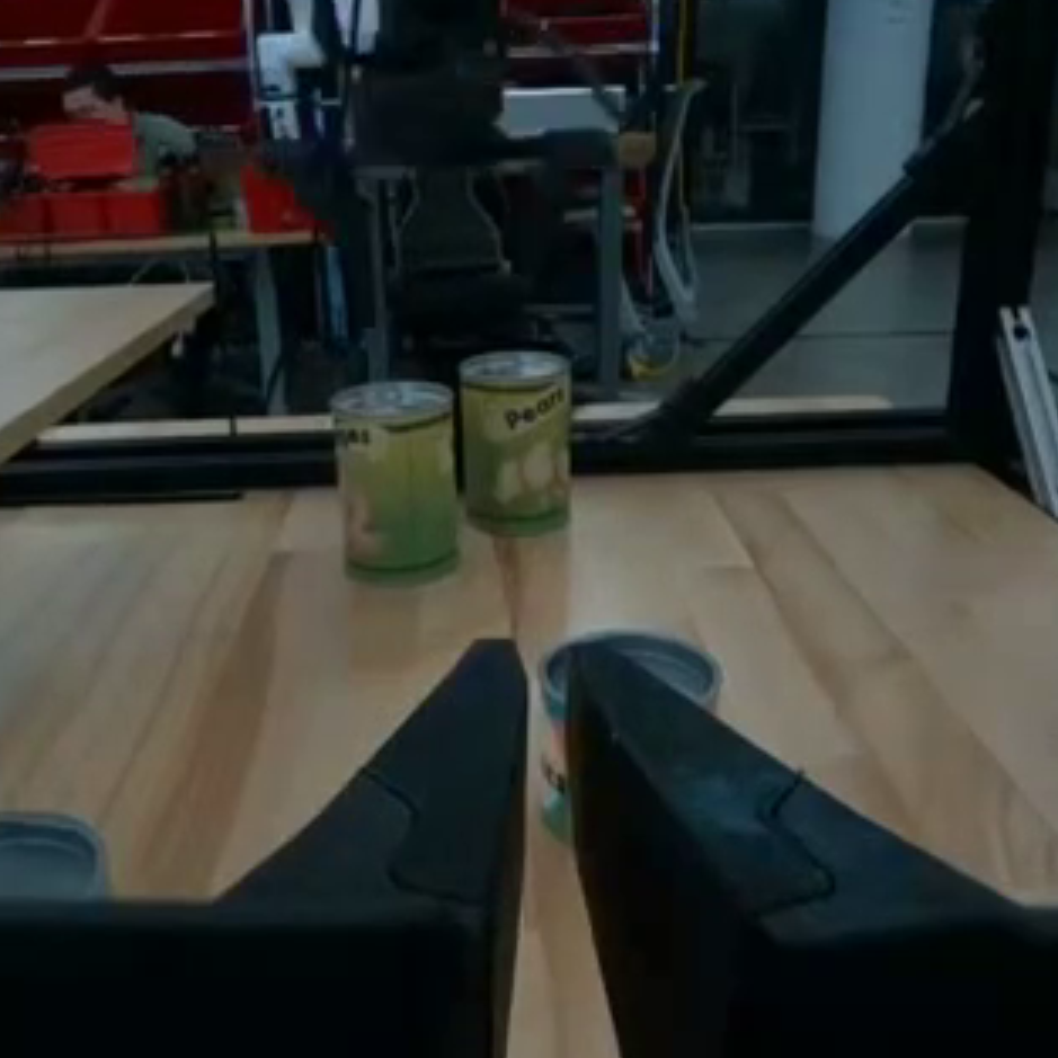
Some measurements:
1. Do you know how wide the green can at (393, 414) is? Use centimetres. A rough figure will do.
6 centimetres
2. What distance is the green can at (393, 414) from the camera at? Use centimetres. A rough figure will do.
58 centimetres
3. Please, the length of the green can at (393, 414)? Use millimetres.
109 millimetres
